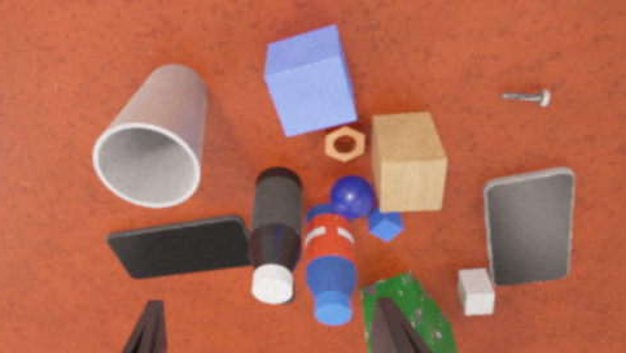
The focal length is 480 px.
1. To center the gripper on the bottle at (x=275, y=232), go left or right?
Right
2. In end-effector terms, how much left/right and up/down until the tool tip points at the cube at (x=310, y=82)? I need it in millimetres.
44 mm to the right, then 4 mm up
3. distance from fingertips to the nut? I need it in millimetres.
About 300 mm
4. Where is the cup left-right relative to the gripper fingers, and how far? I need it in millimetres.
75 mm to the left
5. Distance between end-effector fingertips and the bottle at (x=329, y=264)? I need it in millimetres.
About 290 mm
6. Which way is the bolt from the gripper, left or right?
Right
7. Which sits nearest the claw tips: the ball or the block at (x=407, y=162)?
The block
8. Could you tell me the side and height adjustment to line the gripper up with the point at (x=237, y=17)? I need it in millimetres.
6 mm to the left, then 40 mm up
